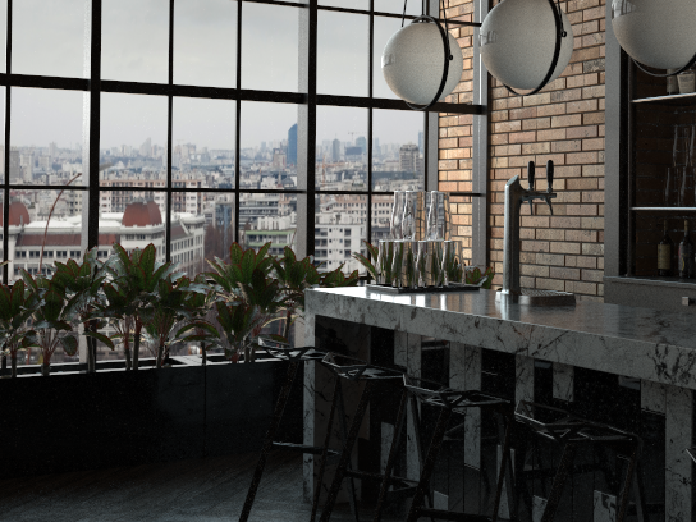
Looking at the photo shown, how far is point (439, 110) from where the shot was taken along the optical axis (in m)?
6.93

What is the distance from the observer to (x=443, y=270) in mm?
4799

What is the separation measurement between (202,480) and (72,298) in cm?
104

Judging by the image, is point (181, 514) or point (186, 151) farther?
point (186, 151)

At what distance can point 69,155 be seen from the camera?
5958 millimetres

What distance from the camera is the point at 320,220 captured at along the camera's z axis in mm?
6619

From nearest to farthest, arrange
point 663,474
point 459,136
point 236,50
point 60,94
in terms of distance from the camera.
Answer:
point 663,474
point 60,94
point 236,50
point 459,136

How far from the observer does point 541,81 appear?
3.93 meters

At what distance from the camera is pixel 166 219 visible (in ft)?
20.3

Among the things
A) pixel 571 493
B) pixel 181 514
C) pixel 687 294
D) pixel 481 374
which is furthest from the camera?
pixel 687 294

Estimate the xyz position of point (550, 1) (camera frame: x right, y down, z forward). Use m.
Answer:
(0.70, -0.90, 3.85)

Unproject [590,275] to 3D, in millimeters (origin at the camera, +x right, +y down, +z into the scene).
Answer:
(1332, 82, 6177)

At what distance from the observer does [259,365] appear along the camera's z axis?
5.85 meters

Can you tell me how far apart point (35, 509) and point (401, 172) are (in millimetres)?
3011

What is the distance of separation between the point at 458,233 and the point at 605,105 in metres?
1.42

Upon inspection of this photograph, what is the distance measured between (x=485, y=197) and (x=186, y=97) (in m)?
1.99

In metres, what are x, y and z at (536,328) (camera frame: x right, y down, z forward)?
(0.57, 0.20, 3.39)

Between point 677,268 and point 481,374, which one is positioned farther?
point 677,268

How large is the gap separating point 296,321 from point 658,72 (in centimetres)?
247

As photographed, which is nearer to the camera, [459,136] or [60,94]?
[60,94]

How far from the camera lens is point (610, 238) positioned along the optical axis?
6000mm

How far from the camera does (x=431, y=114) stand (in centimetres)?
692

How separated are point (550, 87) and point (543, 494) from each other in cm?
330
